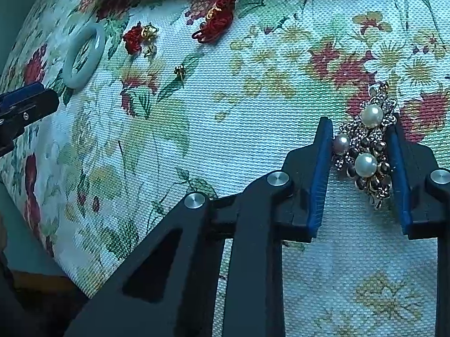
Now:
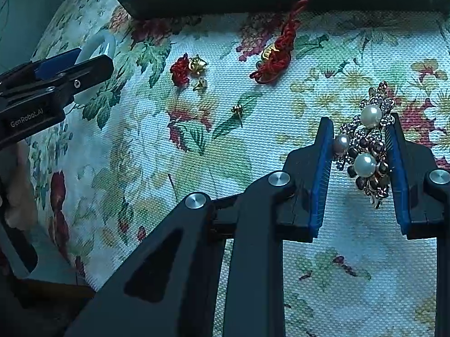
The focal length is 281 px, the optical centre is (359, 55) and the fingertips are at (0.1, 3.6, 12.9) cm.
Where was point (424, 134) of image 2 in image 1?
[363, 88]
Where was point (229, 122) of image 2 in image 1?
[172, 84]
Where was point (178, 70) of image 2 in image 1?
[131, 38]
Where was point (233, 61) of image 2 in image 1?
[181, 26]
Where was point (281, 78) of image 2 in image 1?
[222, 37]
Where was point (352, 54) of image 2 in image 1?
[293, 10]
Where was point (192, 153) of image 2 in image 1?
[139, 117]
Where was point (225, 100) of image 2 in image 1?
[171, 63]
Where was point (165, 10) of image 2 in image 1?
out of view
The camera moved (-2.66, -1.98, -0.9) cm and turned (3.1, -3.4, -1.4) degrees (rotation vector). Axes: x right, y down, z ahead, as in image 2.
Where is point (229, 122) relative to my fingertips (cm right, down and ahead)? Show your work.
Match in image 1: (172, 84)
Lens distortion: too large to triangulate
Estimated depth ~ 16.6 cm
Right of the camera ~ -8.5 cm
Down from the camera ~ 4.4 cm
Offset = (right, down, depth) - fingertips = (-8.5, 4.4, 16.6) - (0.1, 3.6, 12.9) = (-8.6, 0.8, 3.7) cm
Between the fingers? no
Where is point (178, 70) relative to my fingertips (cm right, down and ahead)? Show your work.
Match in image 1: (131, 38)
Lens distortion: too large to triangulate
Estimated depth ~ 17.9 cm
Right of the camera ~ -13.7 cm
Down from the camera ~ 1.1 cm
Offset = (right, down, depth) - fingertips = (-13.7, 1.1, 17.9) - (0.1, 3.6, 12.9) = (-13.8, -2.5, 5.0) cm
Between the fingers? no
